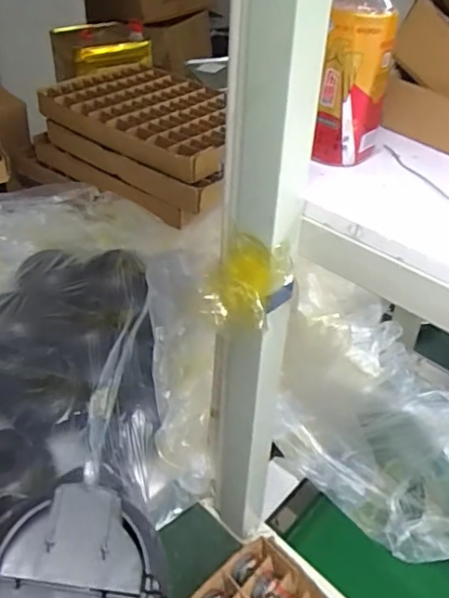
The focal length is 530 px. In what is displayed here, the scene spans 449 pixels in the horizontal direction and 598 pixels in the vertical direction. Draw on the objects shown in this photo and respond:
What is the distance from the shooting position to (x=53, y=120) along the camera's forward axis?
113.7 cm

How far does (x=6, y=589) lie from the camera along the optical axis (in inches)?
13.36

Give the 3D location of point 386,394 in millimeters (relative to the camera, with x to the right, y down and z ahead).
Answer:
(258, 149, 886)

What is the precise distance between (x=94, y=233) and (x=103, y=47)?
716mm

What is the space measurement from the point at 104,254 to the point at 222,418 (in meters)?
0.486

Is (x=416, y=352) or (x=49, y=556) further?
(x=416, y=352)

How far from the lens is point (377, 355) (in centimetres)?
91.8

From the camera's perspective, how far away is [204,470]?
731 millimetres

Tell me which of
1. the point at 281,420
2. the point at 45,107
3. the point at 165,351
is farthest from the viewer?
the point at 45,107

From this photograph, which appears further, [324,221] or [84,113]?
[84,113]

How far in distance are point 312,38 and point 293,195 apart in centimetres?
12.2

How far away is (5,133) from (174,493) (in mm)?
964

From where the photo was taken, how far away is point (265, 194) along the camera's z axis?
0.431 meters

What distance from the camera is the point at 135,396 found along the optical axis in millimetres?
764

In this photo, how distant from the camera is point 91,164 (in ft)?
3.742

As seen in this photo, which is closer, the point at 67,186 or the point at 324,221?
the point at 324,221

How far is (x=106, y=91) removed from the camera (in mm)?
1159

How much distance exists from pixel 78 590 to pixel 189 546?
1.395 feet

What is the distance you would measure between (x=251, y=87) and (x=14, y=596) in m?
0.370

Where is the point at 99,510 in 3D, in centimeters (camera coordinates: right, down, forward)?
(-8.7, 14.5, 38.5)

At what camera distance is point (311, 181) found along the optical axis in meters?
0.480

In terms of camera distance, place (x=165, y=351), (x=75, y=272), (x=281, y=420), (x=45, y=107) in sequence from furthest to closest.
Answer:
(x=45, y=107)
(x=75, y=272)
(x=281, y=420)
(x=165, y=351)

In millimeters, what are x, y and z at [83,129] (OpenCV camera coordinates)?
(-299, -358, 1080)
